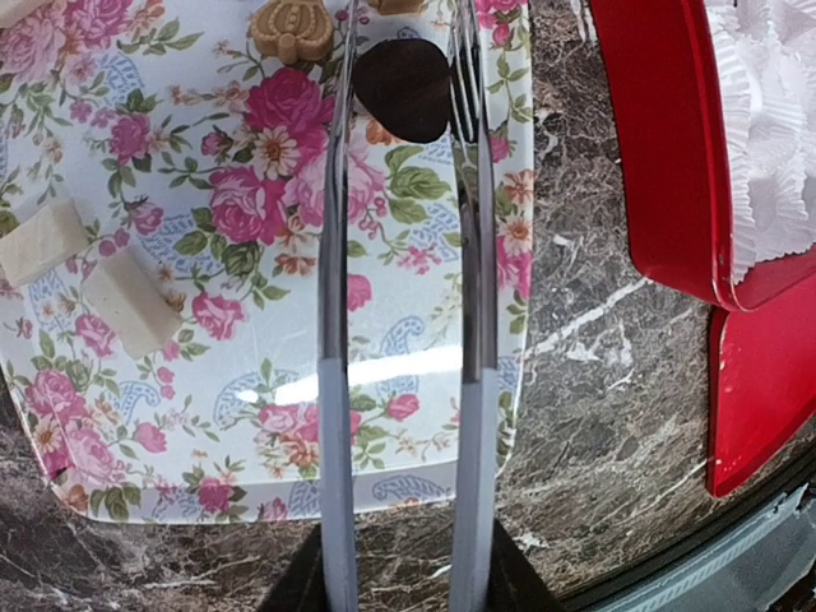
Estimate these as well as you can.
Input: Given the gripper's current pointing direction, how far ahead of the fingertips is the flowery tray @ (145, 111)?
Options: 3.1 in | 2.0 in
Output: 3.1 in
Input: For pointing straight at the flowery tray, is the needed shift up or down in the camera frame?
Options: up | down
Output: up
Input: Does the end effector have to travel left to line up with the tan chocolate @ (293, 31)?
Options: No | Yes
Output: Yes
Input: The flowery tray sideways from the fingers: how far?
Options: right by 3.5 in | left by 3.5 in
Output: left by 3.5 in
Input: Checking: how far is the tan chocolate @ (293, 31) from my camera right now?
Options: 4.5 in | 7.2 in | 11.7 in
Output: 4.5 in
